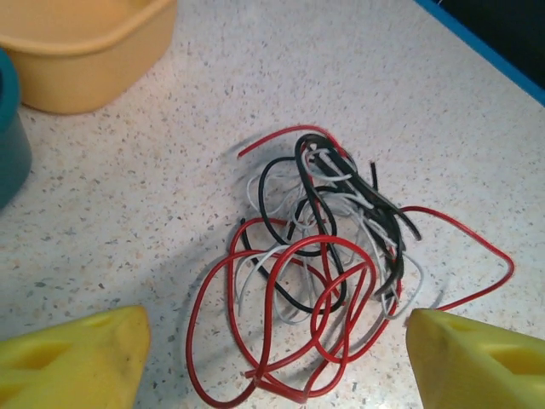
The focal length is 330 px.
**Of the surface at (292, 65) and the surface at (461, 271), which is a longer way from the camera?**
The surface at (292, 65)

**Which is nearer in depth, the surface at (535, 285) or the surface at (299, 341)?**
The surface at (299, 341)

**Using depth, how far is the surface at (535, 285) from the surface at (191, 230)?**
28.8 centimetres

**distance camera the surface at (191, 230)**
21.3 centimetres

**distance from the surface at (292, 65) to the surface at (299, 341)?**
25.6 centimetres

